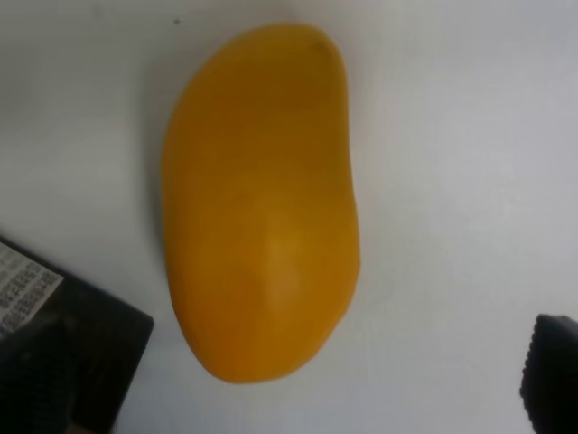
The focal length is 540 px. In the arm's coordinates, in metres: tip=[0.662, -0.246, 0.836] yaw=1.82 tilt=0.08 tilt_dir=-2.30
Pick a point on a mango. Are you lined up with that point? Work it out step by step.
Mango: at (263, 208)
Where the gripper would land: (309, 271)
Error right in the image ~ -0.013 m
Error up in the image ~ 0.021 m
Image right, in the arm's axes = (cos(yaw), sin(yaw)) = (cos(1.82), sin(1.82)) = (-0.247, 0.969)
Image up, in the arm's axes = (-sin(yaw), cos(yaw)) = (-0.969, -0.247)
Move = error right * image right + error up * image up = -0.013 * (-0.247, 0.969) + 0.021 * (-0.969, -0.247) = (-0.017, -0.018) m
Goal = tip + move = (0.662, -0.246) + (-0.017, -0.018) = (0.645, -0.264) m
Length of the move = sqrt((-0.017)**2 + (-0.018)**2) = 0.025 m
Lined up (within 0.02 m)? 0.025 >= 0.02, so no
